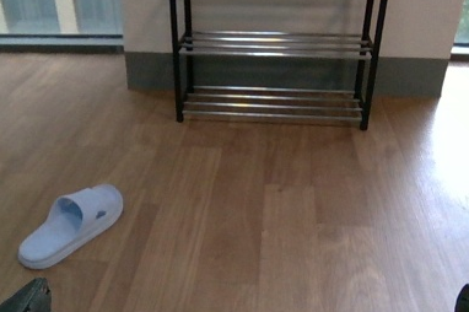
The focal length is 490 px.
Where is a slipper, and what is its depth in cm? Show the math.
Location: (81, 214)
Opposite edges: (18, 257), (117, 190)
Apparent size = sqrt((117 - 18)^2 + (257 - 190)^2) = 120 px
Actual size: about 22.5 cm
Depth = focal length * actual size / apparent size = 490 * 22.5 / 120 = 91.9 cm
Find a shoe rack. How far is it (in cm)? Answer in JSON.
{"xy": [253, 103], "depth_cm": 145.4}
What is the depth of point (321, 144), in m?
1.244
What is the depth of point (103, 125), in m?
1.335
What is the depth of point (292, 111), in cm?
141.3
